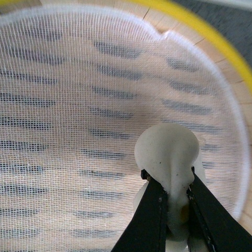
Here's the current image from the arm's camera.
1. How much distance separates the camera from the bun at <166, 149>?
about 0.083 m
2. By how much, and which way, is the bun at <166, 149> off to the side of the gripper?
0.004 m to the left
3. In the gripper's own coordinates, how far up or down is the bun at <166, 149> from its approach axis?
0.018 m up
